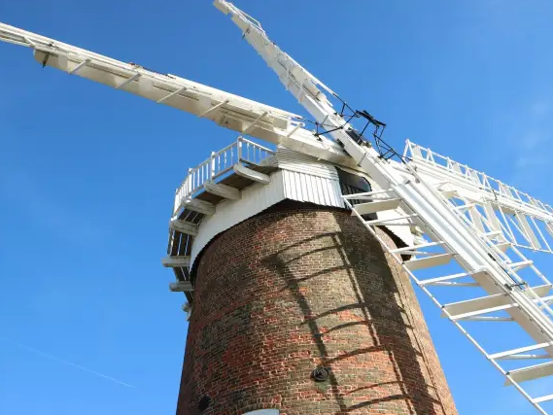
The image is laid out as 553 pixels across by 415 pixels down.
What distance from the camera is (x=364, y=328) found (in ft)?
38.2

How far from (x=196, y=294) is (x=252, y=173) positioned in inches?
124

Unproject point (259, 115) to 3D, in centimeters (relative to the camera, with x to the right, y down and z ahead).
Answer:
(-41, -213, 1437)

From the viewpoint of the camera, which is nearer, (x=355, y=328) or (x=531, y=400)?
(x=531, y=400)

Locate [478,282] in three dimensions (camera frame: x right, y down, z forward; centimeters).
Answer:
(371, 137, 1133)

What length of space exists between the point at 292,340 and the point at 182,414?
2852 millimetres

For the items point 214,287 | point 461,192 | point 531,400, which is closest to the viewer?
point 531,400

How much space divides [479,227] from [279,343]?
25.1 feet

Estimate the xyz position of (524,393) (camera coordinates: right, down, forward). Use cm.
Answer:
(380, 285, 943)

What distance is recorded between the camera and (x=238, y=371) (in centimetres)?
1140

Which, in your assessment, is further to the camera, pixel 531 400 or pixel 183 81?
pixel 183 81

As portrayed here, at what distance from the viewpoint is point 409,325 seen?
1252cm

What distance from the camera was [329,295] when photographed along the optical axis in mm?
11993

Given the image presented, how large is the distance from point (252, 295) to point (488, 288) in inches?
177

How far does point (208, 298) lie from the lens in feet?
43.7

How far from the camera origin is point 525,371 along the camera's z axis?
32.6 feet

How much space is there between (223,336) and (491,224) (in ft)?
28.5

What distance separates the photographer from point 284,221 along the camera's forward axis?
13.3m

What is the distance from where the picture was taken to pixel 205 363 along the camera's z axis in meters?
12.2

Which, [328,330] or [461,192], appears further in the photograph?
[461,192]

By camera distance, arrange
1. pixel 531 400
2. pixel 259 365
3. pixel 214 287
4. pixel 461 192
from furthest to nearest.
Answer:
1. pixel 461 192
2. pixel 214 287
3. pixel 259 365
4. pixel 531 400

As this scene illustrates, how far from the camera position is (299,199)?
13.4 metres

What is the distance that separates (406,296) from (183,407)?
5.25 meters
